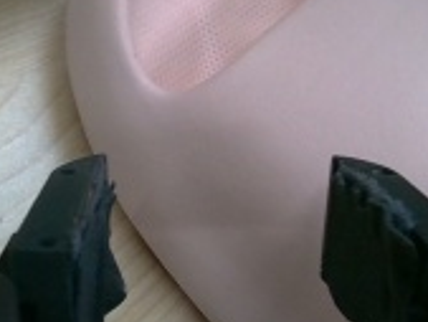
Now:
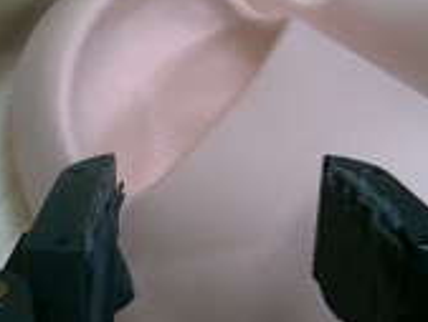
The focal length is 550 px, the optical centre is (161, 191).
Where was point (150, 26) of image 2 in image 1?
out of view
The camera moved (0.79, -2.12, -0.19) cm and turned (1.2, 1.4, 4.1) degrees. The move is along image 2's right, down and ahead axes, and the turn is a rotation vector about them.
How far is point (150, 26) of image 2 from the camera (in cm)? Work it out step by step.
Match in image 1: out of view, so can't triangulate
Estimated depth ≈ 17.2 cm
